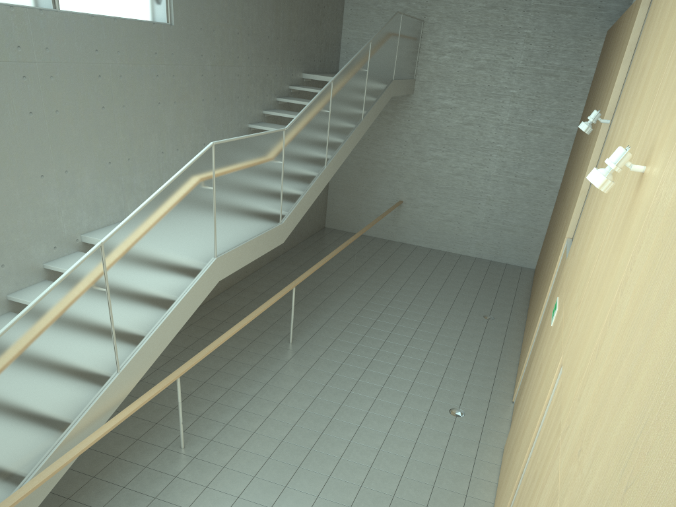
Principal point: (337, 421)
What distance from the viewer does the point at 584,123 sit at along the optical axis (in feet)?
15.7

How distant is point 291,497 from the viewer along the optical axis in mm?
5135

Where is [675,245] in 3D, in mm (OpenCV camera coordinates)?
(969, -507, 1613)

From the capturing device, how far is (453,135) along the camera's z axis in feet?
36.0

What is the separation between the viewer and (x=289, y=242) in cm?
1103

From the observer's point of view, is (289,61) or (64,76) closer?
(64,76)

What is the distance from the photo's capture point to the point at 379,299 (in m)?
9.41

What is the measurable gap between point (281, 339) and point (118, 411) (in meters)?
2.60

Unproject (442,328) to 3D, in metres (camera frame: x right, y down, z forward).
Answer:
(1.62, -1.44, 8.67)

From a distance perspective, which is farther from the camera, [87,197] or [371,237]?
[371,237]

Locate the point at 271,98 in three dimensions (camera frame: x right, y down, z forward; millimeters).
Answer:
(-1042, -5070, 8811)

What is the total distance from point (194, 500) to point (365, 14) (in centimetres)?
1009

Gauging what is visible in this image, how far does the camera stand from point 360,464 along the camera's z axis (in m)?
5.64

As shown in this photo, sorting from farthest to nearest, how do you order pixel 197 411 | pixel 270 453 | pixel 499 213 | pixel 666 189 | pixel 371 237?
pixel 371 237, pixel 499 213, pixel 197 411, pixel 270 453, pixel 666 189

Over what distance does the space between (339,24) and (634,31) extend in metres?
7.41

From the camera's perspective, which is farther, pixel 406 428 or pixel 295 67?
pixel 295 67

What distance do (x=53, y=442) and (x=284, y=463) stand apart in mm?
2175

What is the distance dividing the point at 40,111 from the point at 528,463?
16.6 feet

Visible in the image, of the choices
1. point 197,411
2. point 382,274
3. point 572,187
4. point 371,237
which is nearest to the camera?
point 197,411

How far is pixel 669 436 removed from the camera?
4.04 feet

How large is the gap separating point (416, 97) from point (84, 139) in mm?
7557

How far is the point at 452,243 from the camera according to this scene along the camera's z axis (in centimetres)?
1200

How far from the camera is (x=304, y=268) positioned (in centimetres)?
1032
